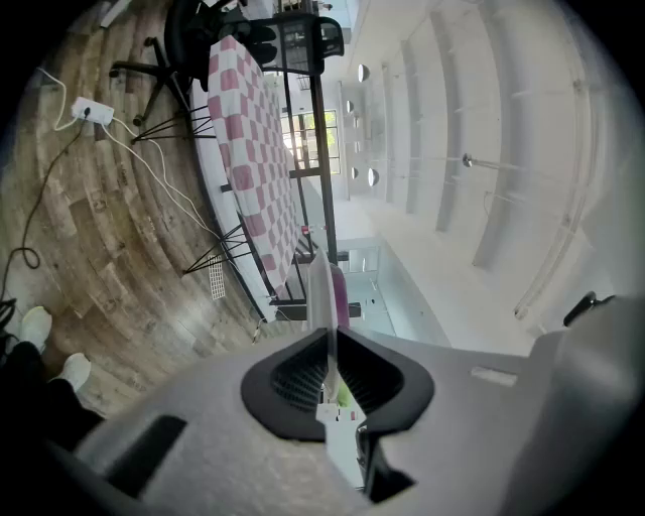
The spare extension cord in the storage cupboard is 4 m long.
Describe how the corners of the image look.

Dark, with a fisheye vignette

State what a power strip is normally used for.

Plugging in several electrical devices

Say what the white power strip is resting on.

The white power strip is resting on the wood-look floor.

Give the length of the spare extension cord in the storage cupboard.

The spare extension cord is 4 m long.

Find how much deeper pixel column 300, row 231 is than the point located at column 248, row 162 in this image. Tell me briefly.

81 centimeters.

